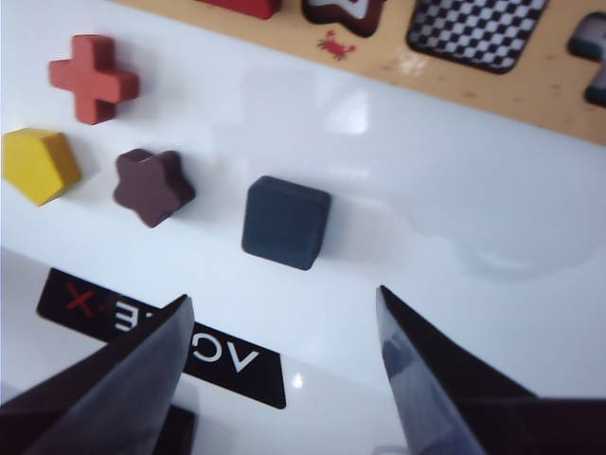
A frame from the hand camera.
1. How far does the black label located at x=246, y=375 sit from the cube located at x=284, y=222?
161 millimetres.
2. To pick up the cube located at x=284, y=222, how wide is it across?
33 millimetres.
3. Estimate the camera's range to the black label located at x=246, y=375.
292 millimetres.
